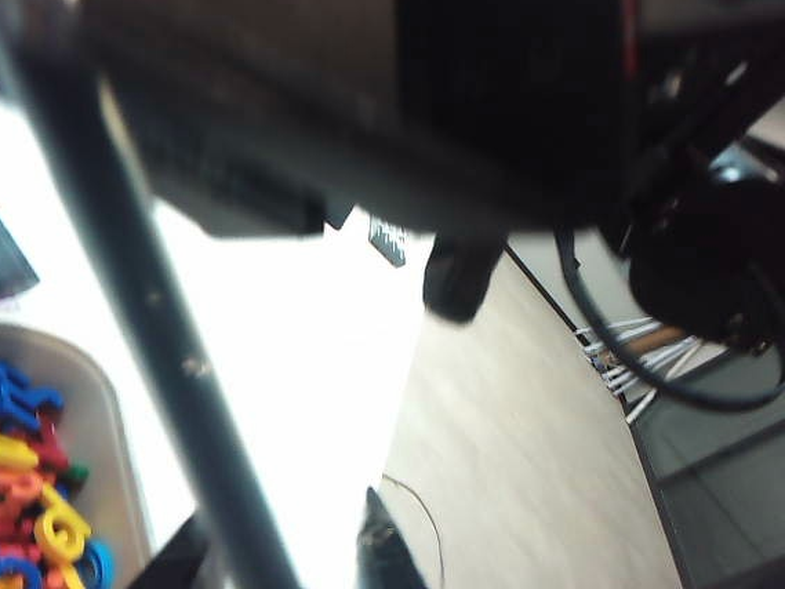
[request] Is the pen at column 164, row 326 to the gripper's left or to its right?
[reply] Left
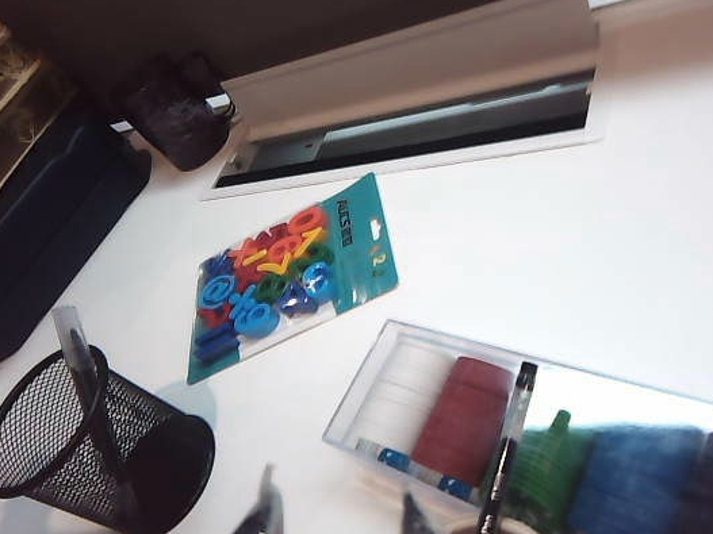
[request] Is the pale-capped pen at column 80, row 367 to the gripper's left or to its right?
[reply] Left
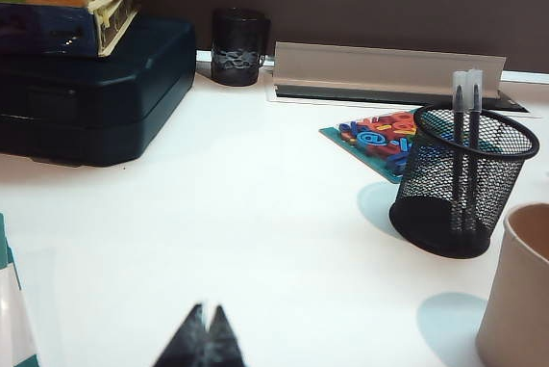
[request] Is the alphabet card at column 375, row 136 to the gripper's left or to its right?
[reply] Right
